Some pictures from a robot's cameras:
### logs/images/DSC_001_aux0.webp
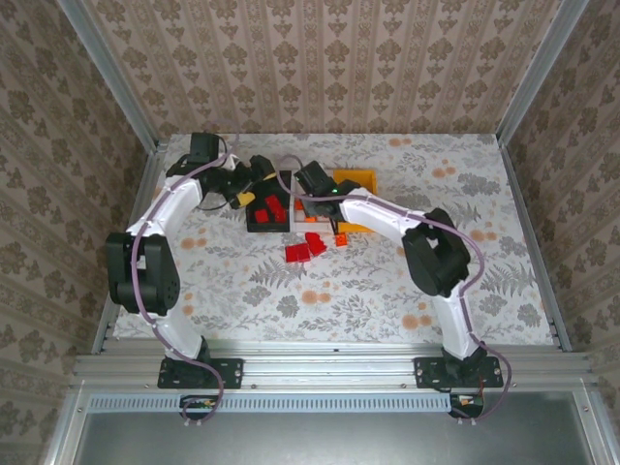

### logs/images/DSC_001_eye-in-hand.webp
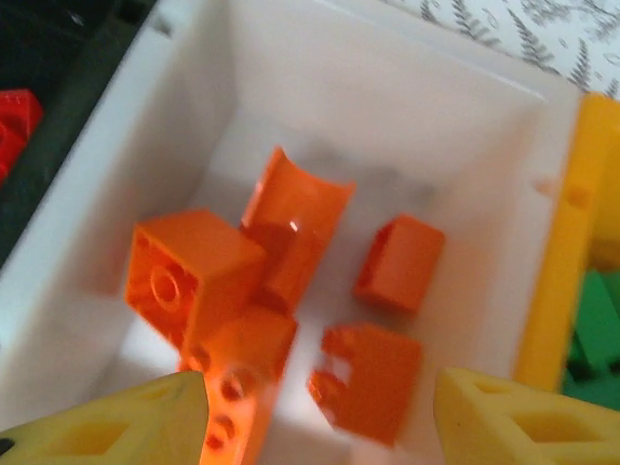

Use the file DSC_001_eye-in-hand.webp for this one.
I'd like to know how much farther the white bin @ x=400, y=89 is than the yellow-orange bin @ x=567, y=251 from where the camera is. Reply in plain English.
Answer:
Along the optical axis, the white bin @ x=400, y=89 lies beyond the yellow-orange bin @ x=567, y=251 by 2.8cm.
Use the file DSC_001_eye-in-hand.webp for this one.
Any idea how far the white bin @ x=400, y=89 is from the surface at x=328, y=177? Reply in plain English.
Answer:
The real-world distance between the white bin @ x=400, y=89 and the surface at x=328, y=177 is approximately 5.9cm.
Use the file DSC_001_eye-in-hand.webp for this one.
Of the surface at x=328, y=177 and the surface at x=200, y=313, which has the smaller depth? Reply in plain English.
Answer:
The surface at x=328, y=177 and the surface at x=200, y=313 differ in depth, and the closer of them is the surface at x=200, y=313.
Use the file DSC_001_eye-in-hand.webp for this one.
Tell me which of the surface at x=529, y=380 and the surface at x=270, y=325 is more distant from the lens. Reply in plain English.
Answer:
Looking at the surface at x=529, y=380 and the surface at x=270, y=325, the one further back is the surface at x=270, y=325.
